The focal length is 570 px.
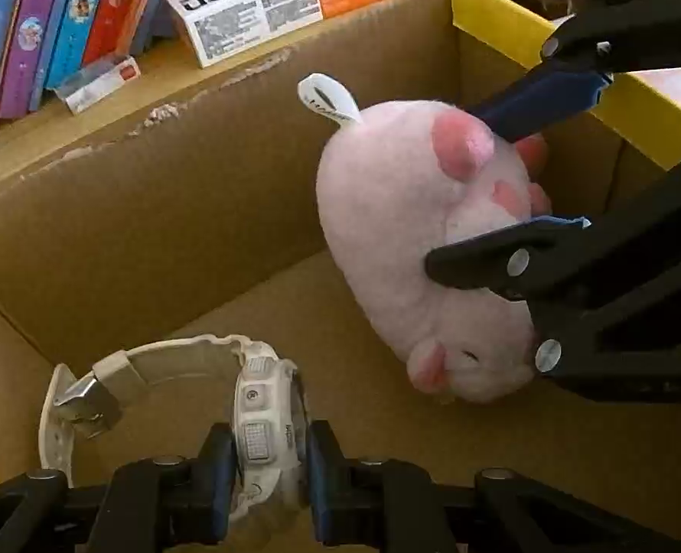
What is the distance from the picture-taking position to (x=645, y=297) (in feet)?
0.304

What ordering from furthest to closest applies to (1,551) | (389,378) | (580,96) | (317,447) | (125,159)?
1. (389,378)
2. (125,159)
3. (580,96)
4. (317,447)
5. (1,551)

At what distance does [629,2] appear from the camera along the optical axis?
0.409ft

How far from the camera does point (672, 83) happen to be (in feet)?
1.088

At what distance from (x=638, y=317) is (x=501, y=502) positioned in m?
0.041

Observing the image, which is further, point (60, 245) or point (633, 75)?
point (60, 245)

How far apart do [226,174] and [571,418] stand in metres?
0.169

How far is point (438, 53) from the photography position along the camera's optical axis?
0.229m

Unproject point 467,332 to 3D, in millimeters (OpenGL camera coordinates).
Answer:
(39, -17, -171)

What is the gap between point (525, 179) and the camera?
17.7 centimetres

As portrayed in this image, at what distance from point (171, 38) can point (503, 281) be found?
0.321 m

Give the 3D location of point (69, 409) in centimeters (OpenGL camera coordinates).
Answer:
(-8.3, -4.1, -15.8)

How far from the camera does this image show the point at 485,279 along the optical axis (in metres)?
0.150

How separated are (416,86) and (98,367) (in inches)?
6.68

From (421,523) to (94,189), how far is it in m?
0.168

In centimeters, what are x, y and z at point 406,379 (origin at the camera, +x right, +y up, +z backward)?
(2.8, -4.3, -23.4)

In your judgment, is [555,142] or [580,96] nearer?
[580,96]

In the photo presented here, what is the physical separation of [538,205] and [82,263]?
17.2 centimetres

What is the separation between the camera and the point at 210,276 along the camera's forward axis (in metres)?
0.252

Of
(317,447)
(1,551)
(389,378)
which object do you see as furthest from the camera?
(389,378)

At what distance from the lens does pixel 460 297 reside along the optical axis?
16.9cm

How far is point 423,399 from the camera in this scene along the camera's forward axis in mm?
228

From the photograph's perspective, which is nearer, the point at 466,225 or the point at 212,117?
the point at 466,225
